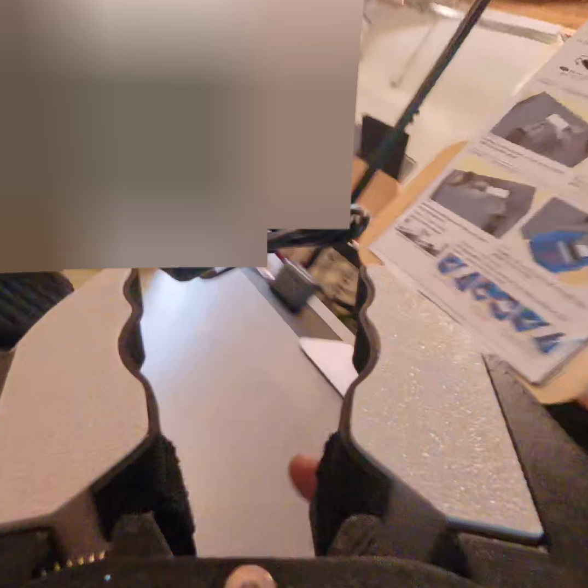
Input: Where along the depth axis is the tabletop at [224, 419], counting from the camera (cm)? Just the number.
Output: 41.4
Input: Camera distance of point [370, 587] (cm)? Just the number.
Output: 5.2
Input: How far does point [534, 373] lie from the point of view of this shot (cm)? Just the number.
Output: 51.5
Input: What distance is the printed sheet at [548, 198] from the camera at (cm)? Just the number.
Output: 57.6
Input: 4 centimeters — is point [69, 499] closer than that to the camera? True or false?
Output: false
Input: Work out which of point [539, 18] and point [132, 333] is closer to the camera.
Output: point [132, 333]
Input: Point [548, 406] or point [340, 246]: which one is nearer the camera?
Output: point [548, 406]
